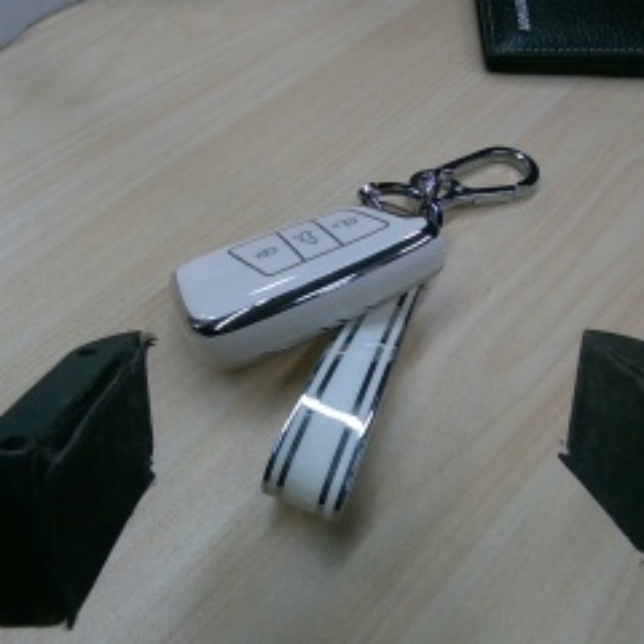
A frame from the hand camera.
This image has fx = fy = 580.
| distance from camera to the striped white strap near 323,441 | 0.120m |
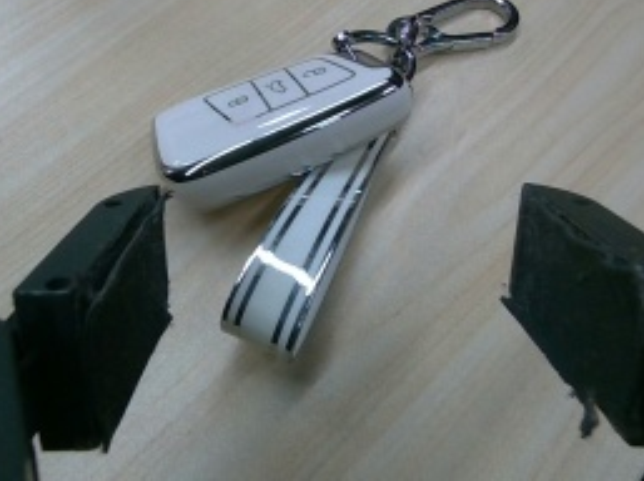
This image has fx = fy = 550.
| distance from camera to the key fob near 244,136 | 0.130m |
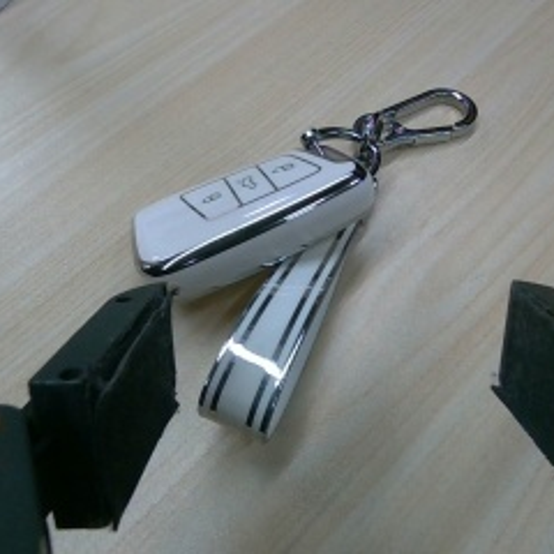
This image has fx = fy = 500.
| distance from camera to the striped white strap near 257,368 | 0.114m |
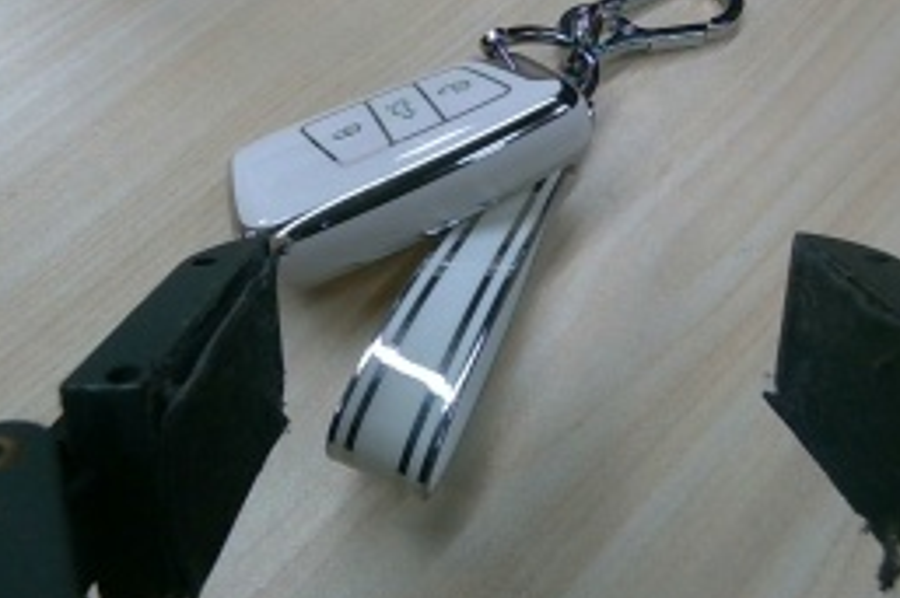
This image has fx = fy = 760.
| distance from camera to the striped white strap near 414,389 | 0.116m |
